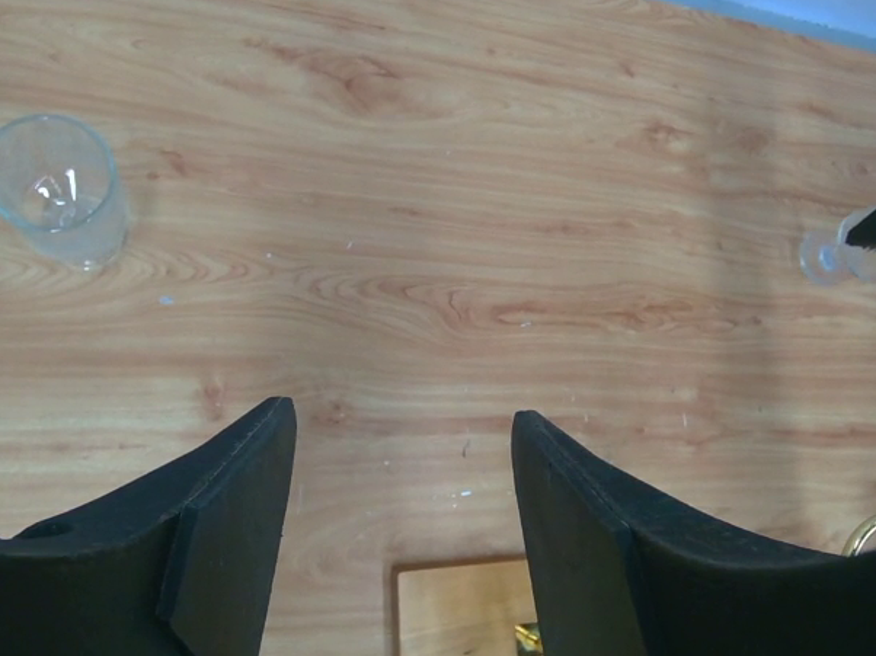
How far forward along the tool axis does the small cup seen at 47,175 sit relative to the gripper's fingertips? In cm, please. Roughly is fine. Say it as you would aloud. twenty-five centimetres
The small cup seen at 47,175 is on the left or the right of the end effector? left
